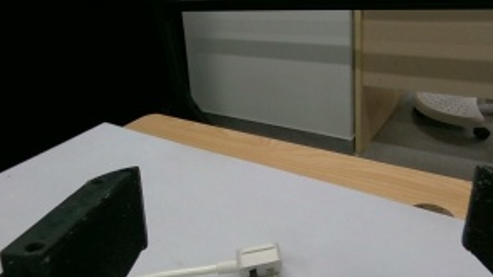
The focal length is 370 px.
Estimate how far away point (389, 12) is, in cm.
135.0
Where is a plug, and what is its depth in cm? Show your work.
Location: (259, 257)
Edge pixels: (241, 272), (281, 268)
Apparent span = √((281 - 241)² + (272 - 268)²) = 40 px
Real span ≈ 3.3 cm
Depth = focal length · real span / apparent span = 370 · 3.3 / 40 = 30.5 cm
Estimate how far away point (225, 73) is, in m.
1.826
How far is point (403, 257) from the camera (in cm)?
31.6
